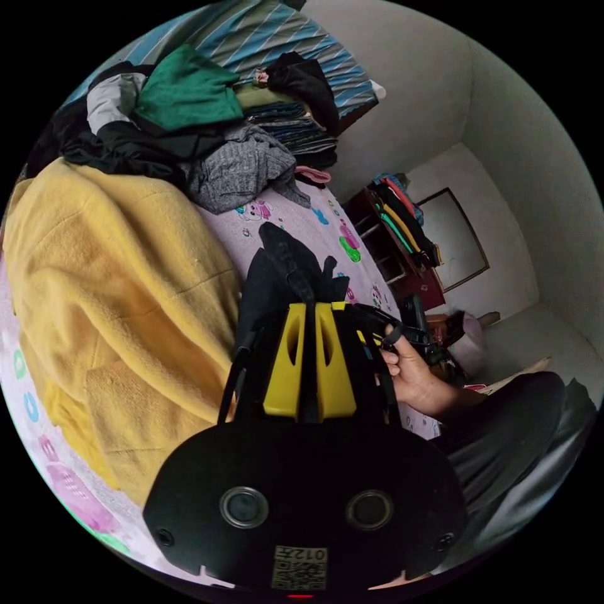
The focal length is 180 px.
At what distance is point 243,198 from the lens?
0.485 metres

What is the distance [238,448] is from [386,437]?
0.049 metres

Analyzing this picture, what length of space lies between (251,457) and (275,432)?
0.011 meters

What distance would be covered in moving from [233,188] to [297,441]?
0.611 metres

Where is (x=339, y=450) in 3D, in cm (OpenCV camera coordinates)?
(1.1, 4.4, 4.4)

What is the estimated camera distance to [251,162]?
1.405ft

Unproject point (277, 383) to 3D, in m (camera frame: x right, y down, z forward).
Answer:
(-0.012, 0.032, 0.072)

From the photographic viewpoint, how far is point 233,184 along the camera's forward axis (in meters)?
0.442

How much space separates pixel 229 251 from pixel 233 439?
43.2 cm

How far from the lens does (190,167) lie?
0.342 meters

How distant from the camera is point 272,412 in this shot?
0.062 metres

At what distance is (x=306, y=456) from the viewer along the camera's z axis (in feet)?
0.141

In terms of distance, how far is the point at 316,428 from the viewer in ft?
0.167

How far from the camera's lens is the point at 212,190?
41.6 cm

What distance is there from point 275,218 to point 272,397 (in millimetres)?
623

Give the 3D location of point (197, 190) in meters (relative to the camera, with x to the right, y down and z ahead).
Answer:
(-0.306, -0.336, 0.389)

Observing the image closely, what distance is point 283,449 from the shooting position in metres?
0.045
